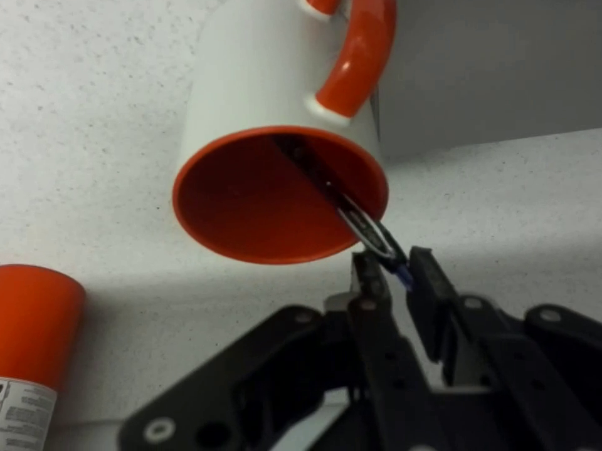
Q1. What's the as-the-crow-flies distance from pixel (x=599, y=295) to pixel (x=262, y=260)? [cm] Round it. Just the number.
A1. 35

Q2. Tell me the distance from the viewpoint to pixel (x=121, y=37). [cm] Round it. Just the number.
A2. 22

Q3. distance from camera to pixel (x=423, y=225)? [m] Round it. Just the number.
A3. 0.36

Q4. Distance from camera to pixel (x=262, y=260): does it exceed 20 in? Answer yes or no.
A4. No

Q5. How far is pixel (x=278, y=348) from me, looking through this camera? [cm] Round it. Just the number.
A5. 11

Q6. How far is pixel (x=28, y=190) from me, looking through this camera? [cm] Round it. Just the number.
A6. 31

